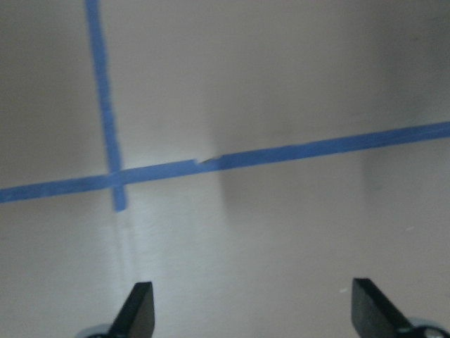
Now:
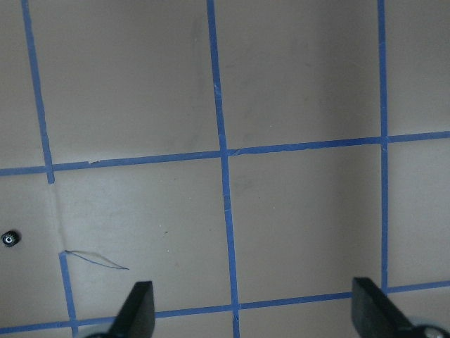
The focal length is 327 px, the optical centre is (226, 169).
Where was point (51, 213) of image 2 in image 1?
[124, 270]
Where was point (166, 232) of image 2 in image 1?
hidden
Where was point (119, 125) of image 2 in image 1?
[259, 78]
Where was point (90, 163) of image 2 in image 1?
[199, 162]
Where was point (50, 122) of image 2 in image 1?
[117, 82]
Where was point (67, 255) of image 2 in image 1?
out of view
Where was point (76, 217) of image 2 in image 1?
[172, 277]
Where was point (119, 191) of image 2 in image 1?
[259, 220]
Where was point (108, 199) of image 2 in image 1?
[237, 237]
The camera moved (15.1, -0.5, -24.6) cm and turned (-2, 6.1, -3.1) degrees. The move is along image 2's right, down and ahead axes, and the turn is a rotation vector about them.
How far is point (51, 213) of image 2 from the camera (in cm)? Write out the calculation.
Same point in image 1: (124, 270)
Lens distortion: small
Corrected for the turn = (124, 270) rotated by (2, -6.1, 3.1) degrees = (80, 255)
Shift in y = 255 - 213 = 42 px
Pixels from centre = 255 - 169 = 86 px
Depth = (focal length × move down - pixels from centre × move ahead) / shift = (327 × (-0.5) - 86 × (-24.6)) / 42 = (-163.5 - (-2115.6)) / 42 = 1952.1 / 42 = 46.5 cm
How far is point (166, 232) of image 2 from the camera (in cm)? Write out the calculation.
Same point in image 1: hidden, so can't triangulate
Estimated depth ≈ 48.4 cm
